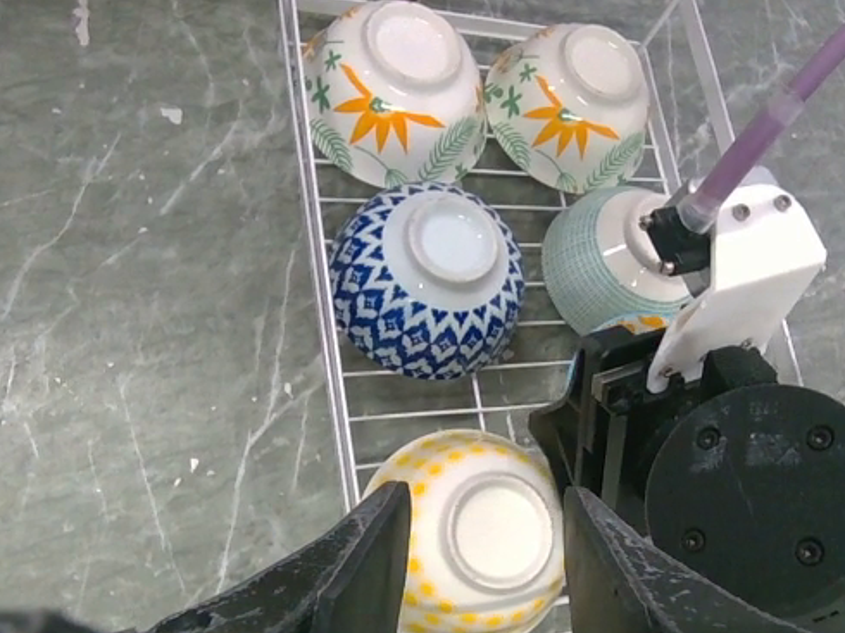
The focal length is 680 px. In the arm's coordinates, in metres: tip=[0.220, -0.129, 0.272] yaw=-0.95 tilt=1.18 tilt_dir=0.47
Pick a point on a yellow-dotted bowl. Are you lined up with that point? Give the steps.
Yellow-dotted bowl: pixel (487, 571)
Spot straight below the gripper: (342, 562)
Error right in the image ≈ 0.055 m
Error up in the image ≈ -0.007 m
Image right, in the arm's axes = (cos(yaw), sin(yaw)) = (cos(-0.95), sin(-0.95)) = (0.582, -0.813)
Image up, in the arm's axes = (-sin(yaw), cos(yaw)) = (0.813, 0.582)
Move = error right × image right + error up × image up = 0.055 × (0.582, -0.813) + (-0.007) × (0.813, 0.582) = (0.026, -0.049) m
Goal = tip + move = (0.220, -0.129) + (0.026, -0.049) = (0.246, -0.178) m
Length of the move = √(0.026² + (-0.049)²) = 0.055 m
Lined up (within 0.02 m)? 0.055 ≥ 0.02, so no
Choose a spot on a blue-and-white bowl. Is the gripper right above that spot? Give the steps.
Blue-and-white bowl: pixel (426, 269)
Spot straight below the gripper: (342, 562)
Error right in the image ≈ 0.019 m
Error up in the image ≈ 0.137 m
Image right, in the arm's axes = (cos(yaw), sin(yaw)) = (cos(-0.95), sin(-0.95)) = (0.582, -0.813)
Image up, in the arm's axes = (-sin(yaw), cos(yaw)) = (0.813, 0.582)
Move = error right × image right + error up × image up = 0.019 × (0.582, -0.813) + 0.137 × (0.813, 0.582) = (0.122, 0.064) m
Goal = tip + move = (0.220, -0.129) + (0.122, 0.064) = (0.342, -0.065) m
Length of the move = √(0.122² + 0.064²) = 0.138 m
Lined up (within 0.02 m)? 0.138 ≥ 0.02, so no
